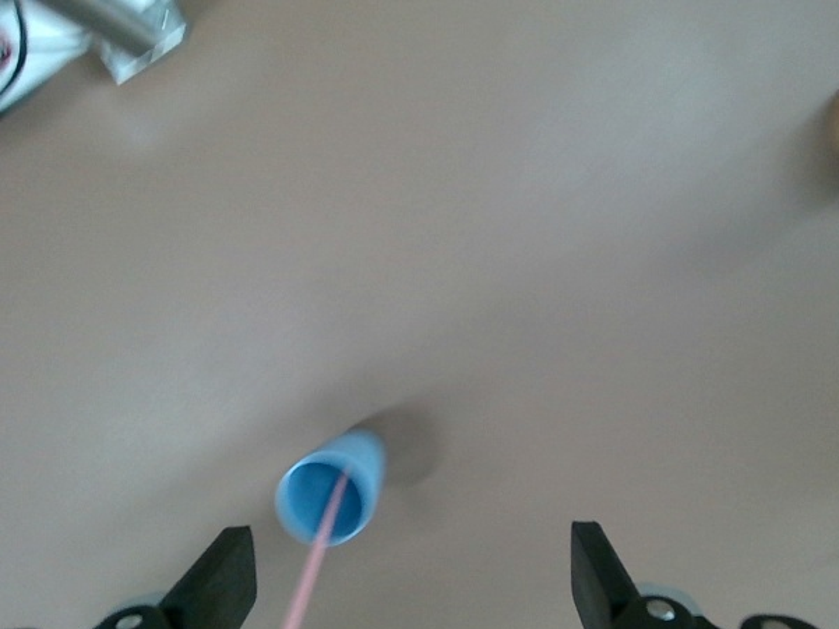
**Question:** Would the gripper have to move left or right to meet the blue cup at pixel column 355, row 452?
**Answer:** For the blue cup at pixel column 355, row 452, it's left.

**Question:** Compute the depth of the blue cup at pixel column 355, row 452 in camera coordinates. A rough figure will do.
**Answer:** Its depth is about 19 inches.

